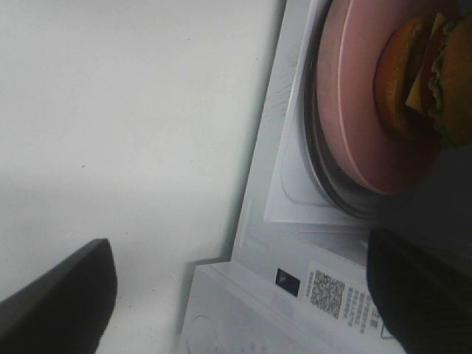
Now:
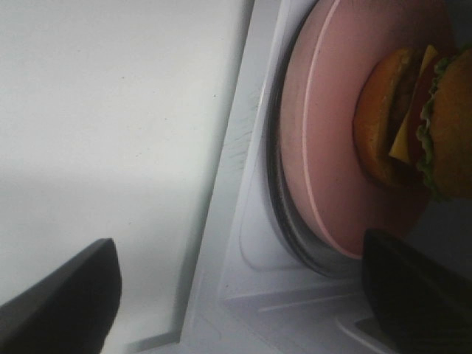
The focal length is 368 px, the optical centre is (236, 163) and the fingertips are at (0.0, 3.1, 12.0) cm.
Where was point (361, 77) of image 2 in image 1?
[381, 42]
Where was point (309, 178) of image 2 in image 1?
[342, 117]
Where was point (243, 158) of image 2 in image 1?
[284, 106]
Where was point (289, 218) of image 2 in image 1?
[321, 160]
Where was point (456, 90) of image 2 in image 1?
[461, 46]
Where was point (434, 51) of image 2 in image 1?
[442, 17]
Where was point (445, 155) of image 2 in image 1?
[452, 101]
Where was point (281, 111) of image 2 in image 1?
[318, 63]
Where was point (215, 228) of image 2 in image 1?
[260, 165]
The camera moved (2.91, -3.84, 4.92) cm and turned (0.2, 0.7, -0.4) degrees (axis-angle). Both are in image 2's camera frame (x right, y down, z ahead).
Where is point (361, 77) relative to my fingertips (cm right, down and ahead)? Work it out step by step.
Match in image 1: (381, 42)
Lens distortion: small
With the camera's turn undone = (381, 42) rotated by (-0.2, -0.7, 0.4) degrees = (376, 45)
Parallax in y = 45 − 77 = -32 px
Pixels from centre = 45 − 163 = -118 px
Depth = (focal length × move down − pixels from centre × move ahead) / parallax = (368 × (-3.84) − (-118) × 4.92) / (-32) = (-1413.12 − (-580.56)) / (-32) = -832.56 / (-32) = 26.0 cm
Right of the camera = (x − centre x) × depth / focal length = (361 − 236) × 26.0 / 368 = 8.8 cm
Down from the camera = (y − centre y) × depth / focal length = (77 − 163) × 26.0 / 368 = -6.1 cm
From the fingertips = (right, down, depth) − fingertips = (8.8, -6.1, 26.0) − (0.0, 3.1, 12.0) = (8.8, -9.2, 14.0) cm
Would the fingertips close on that exact spot? no
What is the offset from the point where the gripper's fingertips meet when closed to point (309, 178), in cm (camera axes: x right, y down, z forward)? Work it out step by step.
Match in image 1: (342, 117)
Lens distortion: small
With the camera's turn undone = (342, 117) rotated by (-0.2, -0.7, 0.4) degrees = (337, 119)
Parallax in y = 119 − 178 = -59 px
Pixels from centre = 119 − 163 = -44 px
Depth = (focal length × move down − pixels from centre × move ahead) / parallax = (368 × (-3.84) − (-44) × 4.92) / (-59) = (-1413.12 − (-216.48)) / (-59) = -1196.64 / (-59) = 20.3 cm
Right of the camera = (x − centre x) × depth / focal length = (309 − 236) × 20.3 / 368 = 4.0 cm
Down from the camera = (y − centre y) × depth / focal length = (178 − 163) × 20.3 / 368 = 0.8 cm
From the fingertips = (right, down, depth) − fingertips = (4.0, 0.8, 20.3) − (0.0, 3.1, 12.0) = (4.0, -2.3, 8.3) cm
Would the fingertips close on that exact spot? no
